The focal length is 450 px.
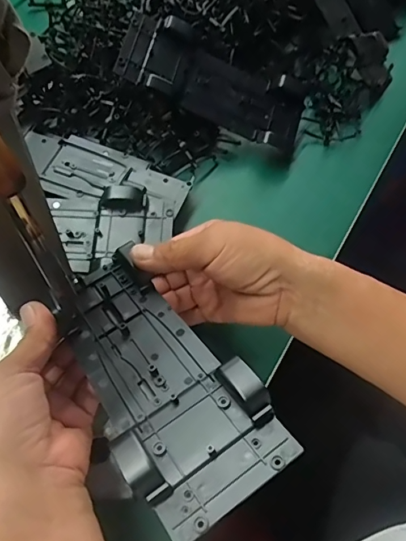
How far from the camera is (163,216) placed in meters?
0.387

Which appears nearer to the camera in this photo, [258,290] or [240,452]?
[240,452]

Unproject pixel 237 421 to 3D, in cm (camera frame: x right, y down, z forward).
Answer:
(1.8, 7.7, 22.9)

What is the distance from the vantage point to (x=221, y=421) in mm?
231

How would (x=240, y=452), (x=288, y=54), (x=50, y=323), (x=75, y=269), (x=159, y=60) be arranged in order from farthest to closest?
(x=288, y=54) → (x=159, y=60) → (x=75, y=269) → (x=50, y=323) → (x=240, y=452)

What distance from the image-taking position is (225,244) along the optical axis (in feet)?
0.940

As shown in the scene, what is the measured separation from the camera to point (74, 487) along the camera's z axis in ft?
0.789

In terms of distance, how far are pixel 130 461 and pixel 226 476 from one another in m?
0.046

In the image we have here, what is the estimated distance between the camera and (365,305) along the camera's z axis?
29.4 centimetres

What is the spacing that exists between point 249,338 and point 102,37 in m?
0.340

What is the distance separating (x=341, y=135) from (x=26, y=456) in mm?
435

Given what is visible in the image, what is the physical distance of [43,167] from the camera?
415 millimetres

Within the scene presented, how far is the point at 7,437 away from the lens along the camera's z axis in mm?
227

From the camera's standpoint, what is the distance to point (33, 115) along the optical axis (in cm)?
47.0

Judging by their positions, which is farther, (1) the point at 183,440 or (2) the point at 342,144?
(2) the point at 342,144

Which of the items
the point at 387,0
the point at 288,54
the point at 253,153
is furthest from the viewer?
the point at 387,0

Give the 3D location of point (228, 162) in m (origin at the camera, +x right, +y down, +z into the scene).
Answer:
(0.026, -0.113, 0.470)

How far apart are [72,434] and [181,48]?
36.0cm

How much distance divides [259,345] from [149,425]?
13.8 cm

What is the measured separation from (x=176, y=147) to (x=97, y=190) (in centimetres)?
9.7

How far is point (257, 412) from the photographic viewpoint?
228 millimetres

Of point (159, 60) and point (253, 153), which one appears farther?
point (253, 153)

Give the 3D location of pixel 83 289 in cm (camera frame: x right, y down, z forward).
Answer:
(-8.6, 1.3, 32.4)
